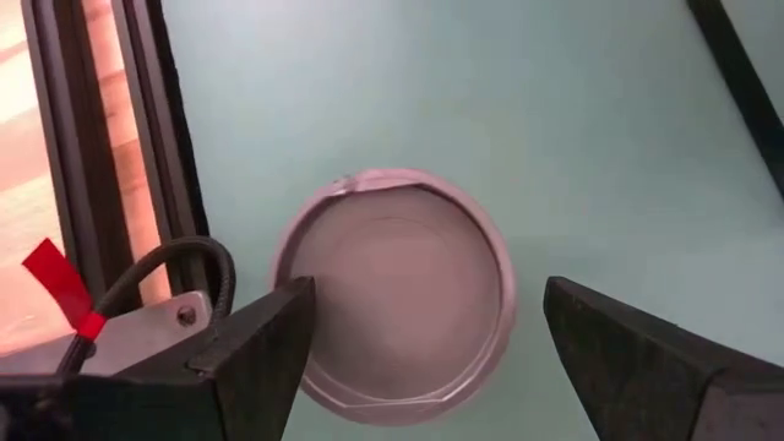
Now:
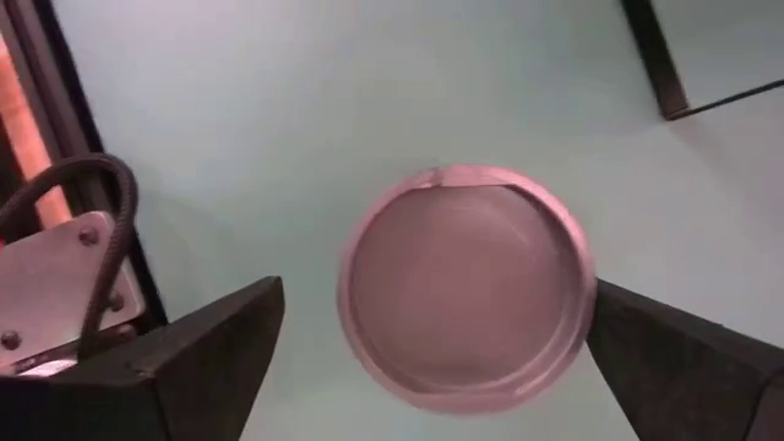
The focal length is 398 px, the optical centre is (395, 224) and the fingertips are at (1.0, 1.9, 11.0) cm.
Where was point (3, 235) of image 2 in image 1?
[105, 312]
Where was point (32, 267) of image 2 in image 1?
[130, 342]
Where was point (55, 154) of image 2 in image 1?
[165, 236]
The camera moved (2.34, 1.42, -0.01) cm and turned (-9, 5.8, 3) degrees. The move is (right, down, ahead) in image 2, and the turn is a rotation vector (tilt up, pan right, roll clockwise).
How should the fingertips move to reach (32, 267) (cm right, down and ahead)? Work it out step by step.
Match in image 1: (130, 342)
Lens distortion: small
Corrected for the turn = (130, 342) rotated by (9, -5.8, -3) degrees = (85, 298)
Disparity in x = 85 - 32 = 53 px
Pixels from centre = 85 - 395 = -310 px
Depth = (focal length * move right - pixels from centre * move ahead) / disparity = (398 * 2.34 - (-310) * (-0.01)) / 53 = (931.32 - 3.1) / 53 = 928.22 / 53 = 17.5 cm
Right of the camera ≈ -16.2 cm
Down from the camera ≈ 1.9 cm
From the fingertips = (right, down, depth) - fingertips = (-16.2, 1.9, 17.5) - (1.0, 1.9, 11.0) = (-17.2, 0.0, 6.5) cm
Would closing now pinch that exact spot? no
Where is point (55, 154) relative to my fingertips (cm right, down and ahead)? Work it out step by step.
Match in image 1: (165, 236)
Lens distortion: small
Corrected for the turn = (165, 236) rotated by (9, -5.8, -3) degrees = (106, 186)
Disparity in x = 106 - 55 = 51 px
Pixels from centre = 106 - 395 = -289 px
Depth = (focal length * move right - pixels from centre * move ahead) / disparity = (398 * 2.34 - (-289) * (-0.01)) / 51 = (931.32 - 2.89) / 51 = 928.43 / 51 = 18.2 cm
Right of the camera ≈ -15.8 cm
Down from the camera ≈ -3.2 cm
From the fingertips = (right, down, depth) - fingertips = (-15.8, -3.2, 18.2) - (1.0, 1.9, 11.0) = (-16.8, -5.1, 7.2) cm
Would closing now pinch that exact spot? no
